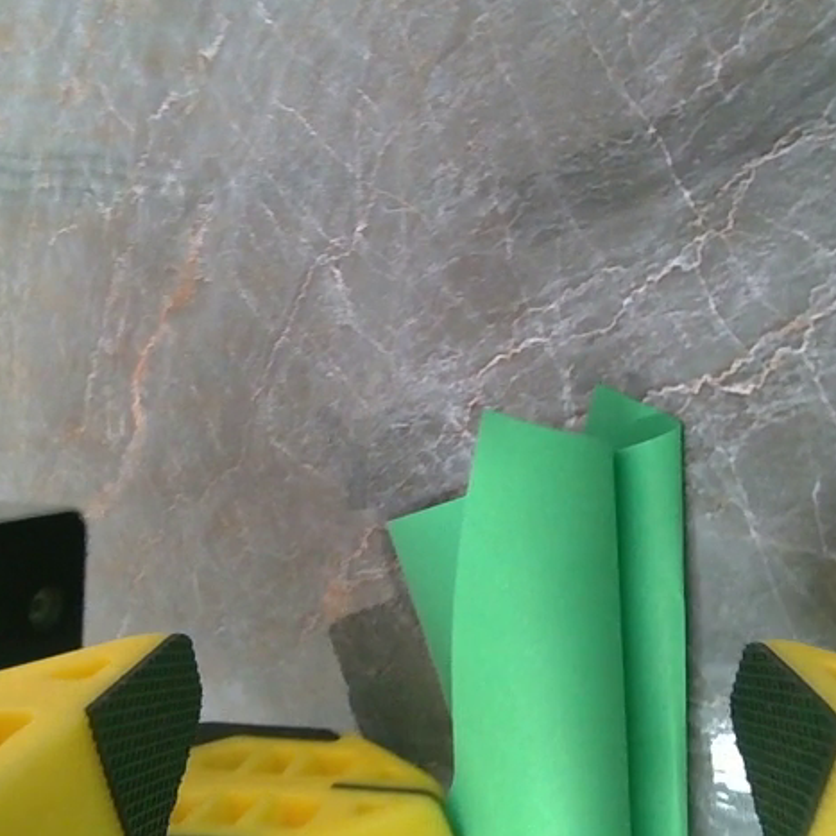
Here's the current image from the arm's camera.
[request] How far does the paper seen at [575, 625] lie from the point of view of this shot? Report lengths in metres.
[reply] 0.109
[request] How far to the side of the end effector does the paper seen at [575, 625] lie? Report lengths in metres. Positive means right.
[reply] 0.017
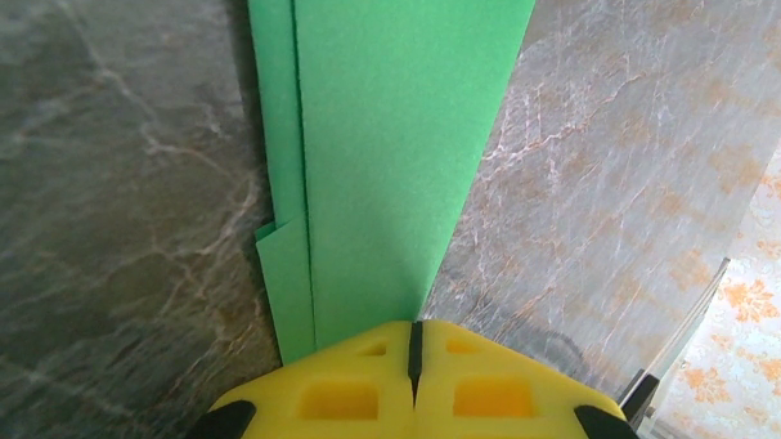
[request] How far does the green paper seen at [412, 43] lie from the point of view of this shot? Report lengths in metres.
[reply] 0.063
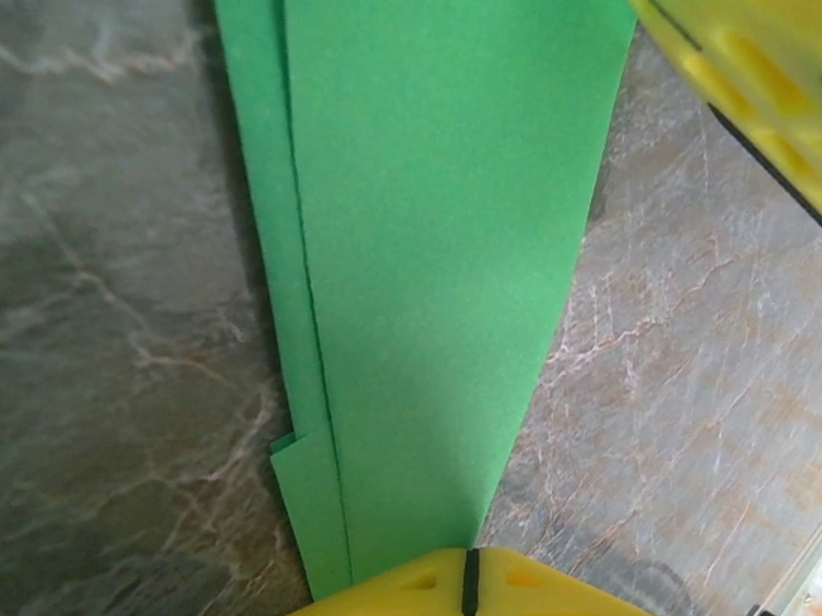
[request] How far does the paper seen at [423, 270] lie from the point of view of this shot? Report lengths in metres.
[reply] 0.062
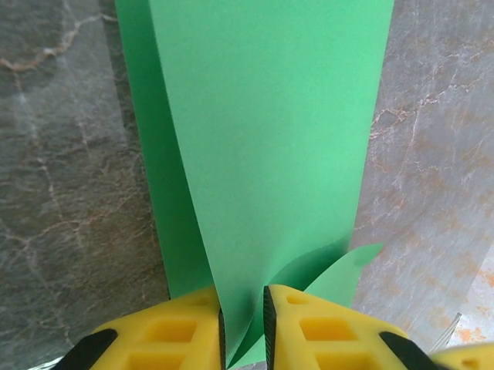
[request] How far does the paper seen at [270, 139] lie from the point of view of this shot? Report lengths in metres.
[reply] 0.090
